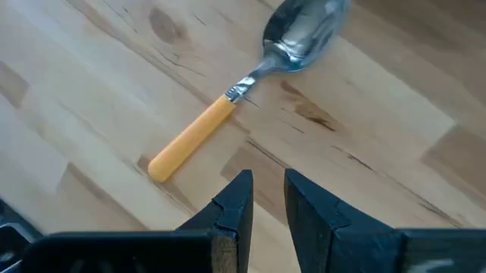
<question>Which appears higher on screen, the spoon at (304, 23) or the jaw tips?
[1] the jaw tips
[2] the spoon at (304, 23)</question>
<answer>2</answer>
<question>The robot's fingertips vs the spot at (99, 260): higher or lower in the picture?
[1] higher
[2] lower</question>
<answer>1</answer>
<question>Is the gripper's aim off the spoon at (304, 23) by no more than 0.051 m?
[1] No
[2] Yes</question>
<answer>1</answer>
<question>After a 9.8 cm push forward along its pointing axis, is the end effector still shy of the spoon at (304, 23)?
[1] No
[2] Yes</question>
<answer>1</answer>
